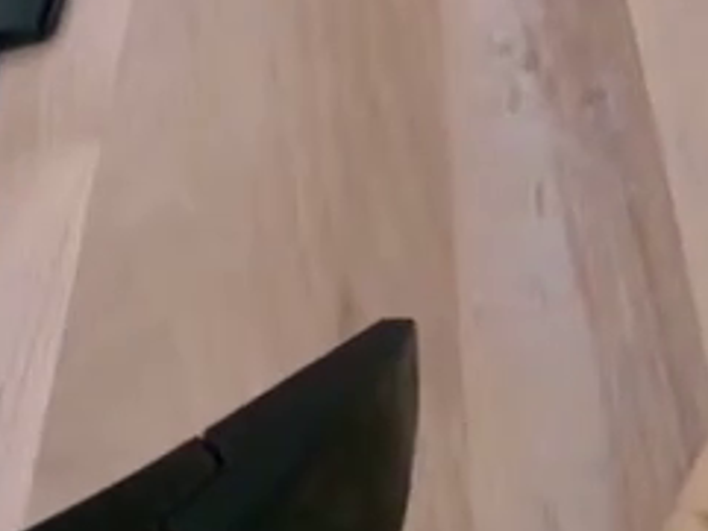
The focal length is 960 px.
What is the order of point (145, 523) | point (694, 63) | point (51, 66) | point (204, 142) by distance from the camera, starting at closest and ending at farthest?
point (145, 523) < point (694, 63) < point (204, 142) < point (51, 66)

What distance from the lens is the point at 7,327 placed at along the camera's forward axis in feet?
0.813

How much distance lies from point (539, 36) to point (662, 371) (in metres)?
0.094

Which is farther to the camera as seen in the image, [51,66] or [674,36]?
[51,66]

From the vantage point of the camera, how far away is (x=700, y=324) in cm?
17.3

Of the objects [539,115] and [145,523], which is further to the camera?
[539,115]

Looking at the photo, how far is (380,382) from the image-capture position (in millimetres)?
89

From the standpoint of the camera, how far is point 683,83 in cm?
20.2

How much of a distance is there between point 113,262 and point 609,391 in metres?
0.129

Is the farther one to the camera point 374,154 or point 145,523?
point 374,154

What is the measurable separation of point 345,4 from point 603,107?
86 millimetres

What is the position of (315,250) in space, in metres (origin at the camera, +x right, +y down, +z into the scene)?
(-0.008, -0.004, 0.221)

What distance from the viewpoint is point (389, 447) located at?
0.092 m

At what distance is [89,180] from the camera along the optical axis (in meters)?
0.264

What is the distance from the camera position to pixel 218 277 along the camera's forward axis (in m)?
0.229

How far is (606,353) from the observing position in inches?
7.03

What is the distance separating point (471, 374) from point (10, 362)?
11.5cm

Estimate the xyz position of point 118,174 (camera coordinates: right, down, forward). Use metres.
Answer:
(-0.060, -0.024, 0.261)

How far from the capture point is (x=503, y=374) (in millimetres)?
186

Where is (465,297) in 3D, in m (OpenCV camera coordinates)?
(0.024, 0.007, 0.198)

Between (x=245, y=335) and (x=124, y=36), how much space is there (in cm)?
11.9

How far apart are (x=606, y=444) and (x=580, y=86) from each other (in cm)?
8.6

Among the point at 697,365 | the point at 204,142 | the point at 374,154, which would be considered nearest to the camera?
the point at 697,365
